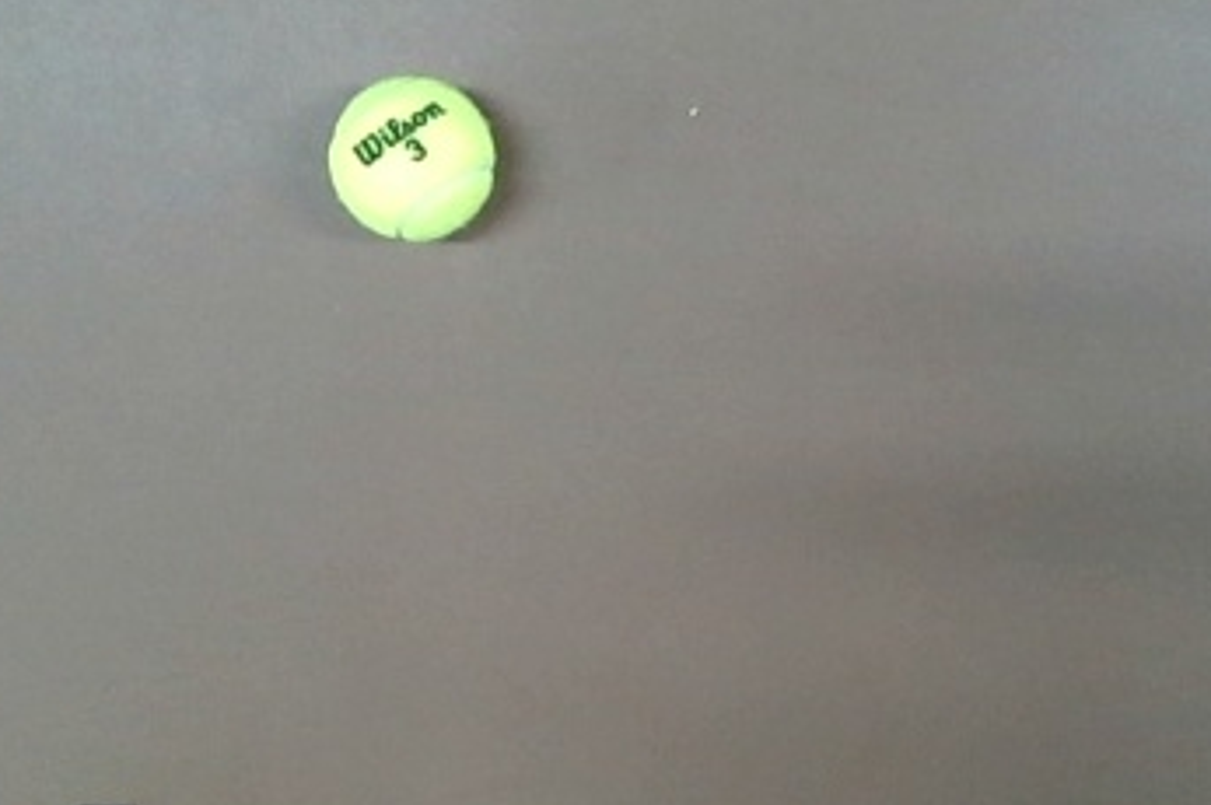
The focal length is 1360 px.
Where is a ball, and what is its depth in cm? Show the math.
Pixel: (411, 159)
Opposite edges: (327, 159), (498, 159)
Size in pixels = 498 - 327 = 171 px
Actual size ≈ 7.0 cm
Distance from the camera = focal length × actual size / size in pixels = 1360 × 7.0 / 171 = 55.7 cm
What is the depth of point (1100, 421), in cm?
62.9
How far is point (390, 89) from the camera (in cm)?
55.8
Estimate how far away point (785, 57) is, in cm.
60.2
